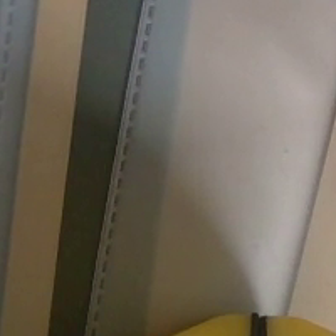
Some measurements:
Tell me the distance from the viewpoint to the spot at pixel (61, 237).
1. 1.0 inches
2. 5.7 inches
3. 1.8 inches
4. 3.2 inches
4

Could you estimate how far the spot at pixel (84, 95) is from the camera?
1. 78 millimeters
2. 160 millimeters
1

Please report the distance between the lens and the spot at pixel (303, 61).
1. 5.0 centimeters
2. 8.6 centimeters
2

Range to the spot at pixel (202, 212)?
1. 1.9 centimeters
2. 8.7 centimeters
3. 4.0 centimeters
2

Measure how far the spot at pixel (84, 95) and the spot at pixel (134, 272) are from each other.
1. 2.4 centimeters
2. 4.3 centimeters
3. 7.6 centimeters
1

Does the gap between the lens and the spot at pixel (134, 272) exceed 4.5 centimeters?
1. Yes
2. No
1

